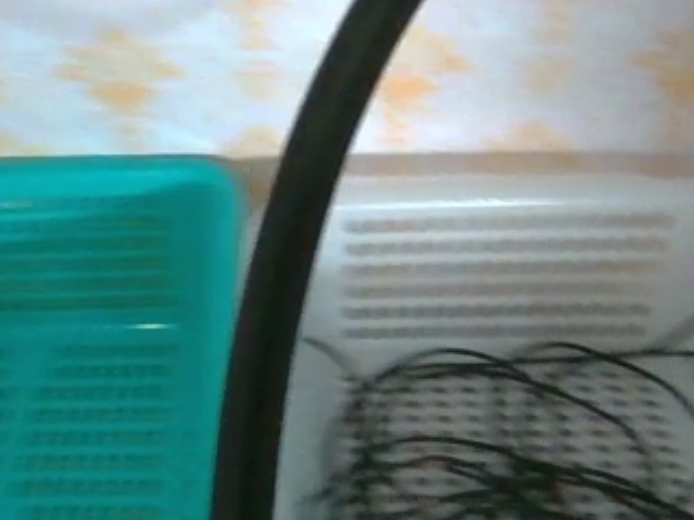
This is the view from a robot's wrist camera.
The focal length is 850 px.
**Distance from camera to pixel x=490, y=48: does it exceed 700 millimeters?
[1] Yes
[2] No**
[2]

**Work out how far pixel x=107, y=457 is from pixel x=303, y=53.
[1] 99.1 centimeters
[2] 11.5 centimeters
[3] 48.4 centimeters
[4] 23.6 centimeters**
[4]

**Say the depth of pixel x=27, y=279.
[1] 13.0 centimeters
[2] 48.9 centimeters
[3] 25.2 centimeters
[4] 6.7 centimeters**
[2]

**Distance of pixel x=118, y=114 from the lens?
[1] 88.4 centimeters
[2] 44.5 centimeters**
[2]

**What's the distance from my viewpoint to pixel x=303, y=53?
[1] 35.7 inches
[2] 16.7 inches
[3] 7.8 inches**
[2]

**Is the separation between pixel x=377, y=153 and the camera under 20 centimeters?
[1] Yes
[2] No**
[2]

